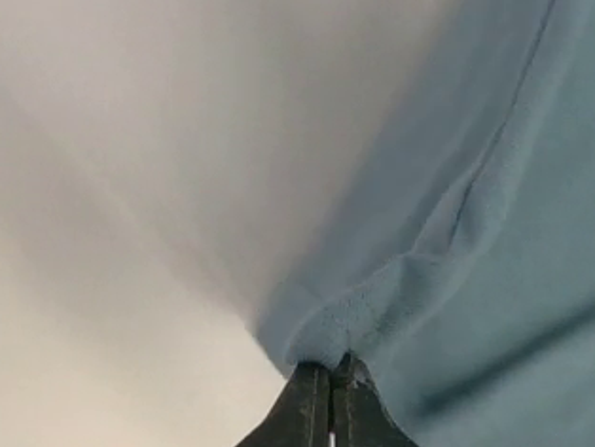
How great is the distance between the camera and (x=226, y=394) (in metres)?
0.26

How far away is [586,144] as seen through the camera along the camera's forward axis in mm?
218

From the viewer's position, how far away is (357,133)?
0.23 m

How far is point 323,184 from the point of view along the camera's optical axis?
0.764 feet

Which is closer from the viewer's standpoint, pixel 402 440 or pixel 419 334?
pixel 402 440

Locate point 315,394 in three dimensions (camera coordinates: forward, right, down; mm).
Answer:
(118, 3, 28)

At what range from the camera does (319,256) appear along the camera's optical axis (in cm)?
23.8

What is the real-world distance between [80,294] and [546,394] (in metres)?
0.16

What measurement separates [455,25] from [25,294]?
166mm

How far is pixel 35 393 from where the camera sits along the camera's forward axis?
0.878ft

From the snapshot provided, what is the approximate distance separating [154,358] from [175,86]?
94 mm

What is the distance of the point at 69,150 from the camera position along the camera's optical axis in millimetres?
239

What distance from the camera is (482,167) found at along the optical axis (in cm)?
21.9

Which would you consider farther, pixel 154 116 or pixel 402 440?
pixel 154 116

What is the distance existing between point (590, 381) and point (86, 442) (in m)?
0.18

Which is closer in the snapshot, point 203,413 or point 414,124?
point 414,124

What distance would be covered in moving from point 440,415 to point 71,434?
13.5cm

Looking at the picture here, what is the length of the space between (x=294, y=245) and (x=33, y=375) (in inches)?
4.26

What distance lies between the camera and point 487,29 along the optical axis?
214 millimetres

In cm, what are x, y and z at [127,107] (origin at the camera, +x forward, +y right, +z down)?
(23.3, -5.2, -3.5)

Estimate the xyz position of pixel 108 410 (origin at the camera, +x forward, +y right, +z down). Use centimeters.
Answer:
(26.6, -6.8, 6.8)

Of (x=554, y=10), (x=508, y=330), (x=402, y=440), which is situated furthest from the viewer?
(x=508, y=330)

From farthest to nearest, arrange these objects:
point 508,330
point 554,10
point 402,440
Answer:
point 508,330
point 554,10
point 402,440
